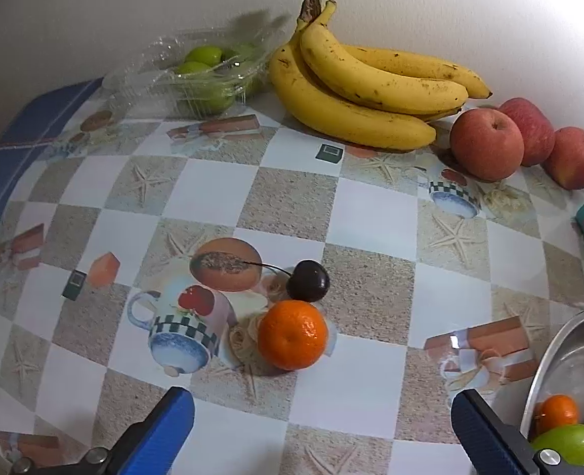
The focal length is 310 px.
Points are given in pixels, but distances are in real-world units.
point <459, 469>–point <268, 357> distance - 0.147 metres.
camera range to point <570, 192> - 0.271 metres.
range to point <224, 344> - 0.187 metres.
